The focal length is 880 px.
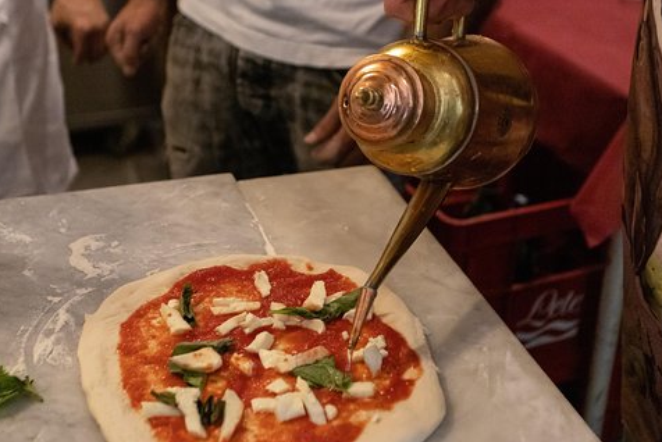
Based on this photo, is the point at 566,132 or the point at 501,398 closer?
the point at 501,398

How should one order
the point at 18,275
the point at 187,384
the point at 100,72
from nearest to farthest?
the point at 187,384 → the point at 18,275 → the point at 100,72

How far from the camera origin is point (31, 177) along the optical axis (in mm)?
1802

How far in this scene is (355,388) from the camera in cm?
93

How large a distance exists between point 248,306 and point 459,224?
60 centimetres

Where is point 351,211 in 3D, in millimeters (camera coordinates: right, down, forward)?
(30, -13, 1316)

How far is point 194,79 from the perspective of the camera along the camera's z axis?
166cm

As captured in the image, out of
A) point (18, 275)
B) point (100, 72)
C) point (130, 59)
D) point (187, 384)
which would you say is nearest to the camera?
point (187, 384)

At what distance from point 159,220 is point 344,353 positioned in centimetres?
41

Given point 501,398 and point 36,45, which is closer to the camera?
point 501,398

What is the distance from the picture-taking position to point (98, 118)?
3.19m

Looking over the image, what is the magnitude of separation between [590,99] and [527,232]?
1.06ft

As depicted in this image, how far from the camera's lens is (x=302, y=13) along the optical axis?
1.51 meters

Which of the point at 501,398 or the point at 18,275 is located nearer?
the point at 501,398

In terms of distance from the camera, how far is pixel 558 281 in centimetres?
168

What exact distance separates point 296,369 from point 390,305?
18 cm

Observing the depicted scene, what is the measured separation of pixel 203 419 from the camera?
881 millimetres

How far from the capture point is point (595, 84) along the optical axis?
5.69 ft

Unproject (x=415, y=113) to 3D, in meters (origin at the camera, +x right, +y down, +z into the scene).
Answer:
(0.08, -0.10, 0.86)

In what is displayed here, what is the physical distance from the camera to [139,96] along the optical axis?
3.22 m

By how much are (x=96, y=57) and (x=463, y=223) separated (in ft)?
2.80

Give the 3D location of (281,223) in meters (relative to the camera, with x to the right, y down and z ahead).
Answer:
(-0.07, 0.00, 1.28)

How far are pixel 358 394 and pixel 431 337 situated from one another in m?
0.17
